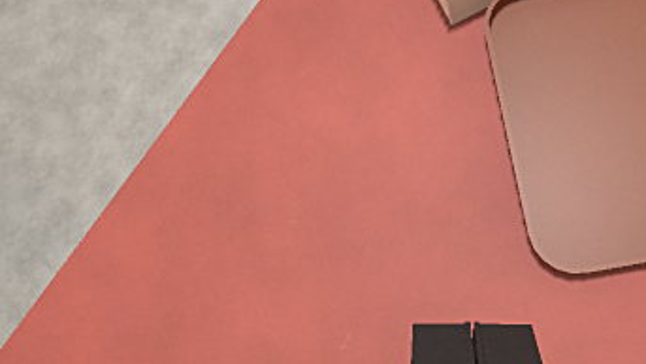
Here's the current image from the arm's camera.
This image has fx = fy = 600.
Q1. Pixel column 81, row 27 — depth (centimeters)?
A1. Somewhere near 148.2 cm.

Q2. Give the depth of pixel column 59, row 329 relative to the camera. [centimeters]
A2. Close to 30.4 cm.

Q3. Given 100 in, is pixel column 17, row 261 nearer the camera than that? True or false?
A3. true

